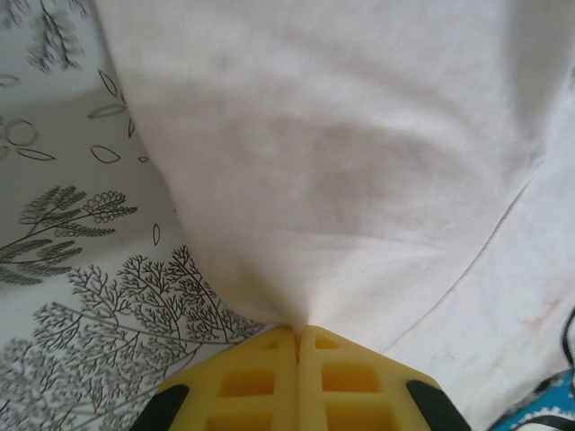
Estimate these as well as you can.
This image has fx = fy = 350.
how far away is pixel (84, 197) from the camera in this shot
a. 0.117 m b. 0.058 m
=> a. 0.117 m
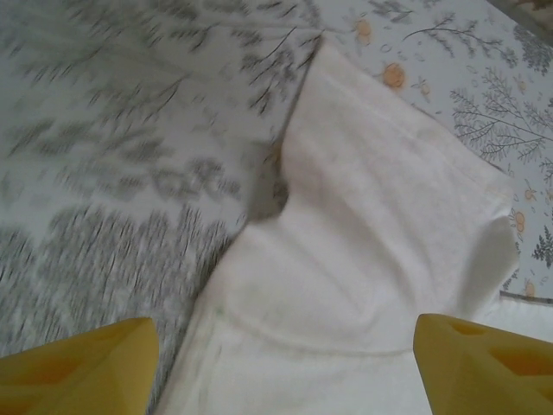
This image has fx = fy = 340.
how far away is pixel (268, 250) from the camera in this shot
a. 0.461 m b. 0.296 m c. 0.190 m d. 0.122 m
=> c. 0.190 m
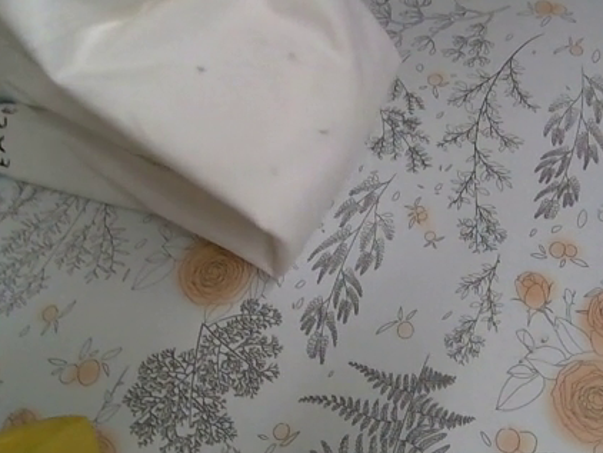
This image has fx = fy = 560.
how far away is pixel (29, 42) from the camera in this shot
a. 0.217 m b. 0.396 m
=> a. 0.217 m
